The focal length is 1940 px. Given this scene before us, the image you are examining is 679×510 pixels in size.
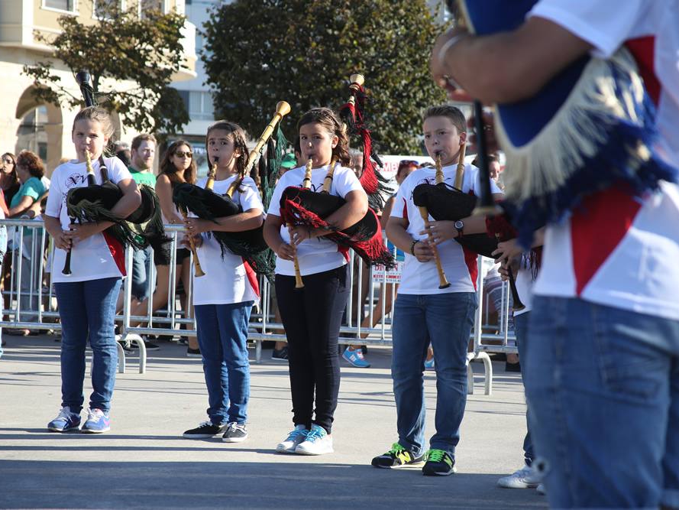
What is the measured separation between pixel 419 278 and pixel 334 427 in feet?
8.11

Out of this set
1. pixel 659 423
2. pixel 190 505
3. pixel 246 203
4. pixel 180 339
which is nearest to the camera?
pixel 659 423

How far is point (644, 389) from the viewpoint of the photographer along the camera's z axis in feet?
11.5

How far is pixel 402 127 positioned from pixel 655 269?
3655 centimetres

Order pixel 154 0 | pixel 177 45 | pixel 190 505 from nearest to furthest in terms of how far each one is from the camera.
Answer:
pixel 190 505 → pixel 177 45 → pixel 154 0

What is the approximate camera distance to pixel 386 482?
9.48 meters

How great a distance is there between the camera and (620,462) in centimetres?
347

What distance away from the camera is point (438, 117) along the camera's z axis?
34.2 ft

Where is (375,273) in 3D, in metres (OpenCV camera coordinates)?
(0.35, 0.18, 19.15)

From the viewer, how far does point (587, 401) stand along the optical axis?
3.50m

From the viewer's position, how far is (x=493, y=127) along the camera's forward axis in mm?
4239

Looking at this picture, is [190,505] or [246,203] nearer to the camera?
[190,505]

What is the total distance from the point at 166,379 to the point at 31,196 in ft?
21.6

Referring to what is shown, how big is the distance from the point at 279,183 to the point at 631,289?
25.4ft

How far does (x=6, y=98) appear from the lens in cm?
5180

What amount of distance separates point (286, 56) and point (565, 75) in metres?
35.3

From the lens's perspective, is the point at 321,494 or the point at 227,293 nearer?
the point at 321,494

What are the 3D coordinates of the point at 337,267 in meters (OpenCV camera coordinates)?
(-0.01, 0.07, 10.87)

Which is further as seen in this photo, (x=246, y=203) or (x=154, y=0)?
(x=154, y=0)

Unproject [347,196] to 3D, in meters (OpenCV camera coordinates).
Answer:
(0.04, -0.33, 11.01)

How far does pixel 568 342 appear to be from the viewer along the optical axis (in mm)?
3582

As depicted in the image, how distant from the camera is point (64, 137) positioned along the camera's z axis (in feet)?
177

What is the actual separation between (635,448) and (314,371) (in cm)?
745
